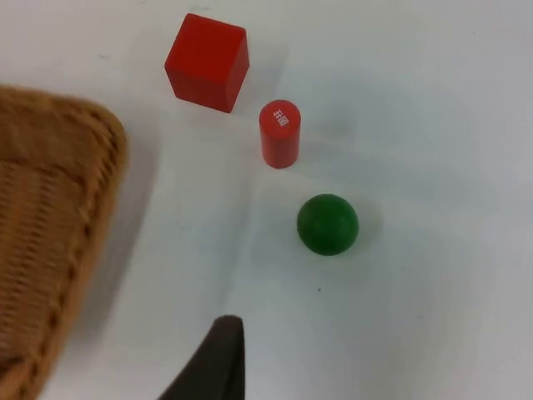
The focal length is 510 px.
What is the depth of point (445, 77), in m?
0.423
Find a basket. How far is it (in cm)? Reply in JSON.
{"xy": [62, 143], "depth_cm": 35.8}
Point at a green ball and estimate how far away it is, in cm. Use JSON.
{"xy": [328, 221], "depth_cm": 34.9}
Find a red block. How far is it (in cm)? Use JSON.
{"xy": [208, 62], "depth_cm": 37.8}
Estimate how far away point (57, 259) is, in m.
0.371
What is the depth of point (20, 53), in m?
0.439
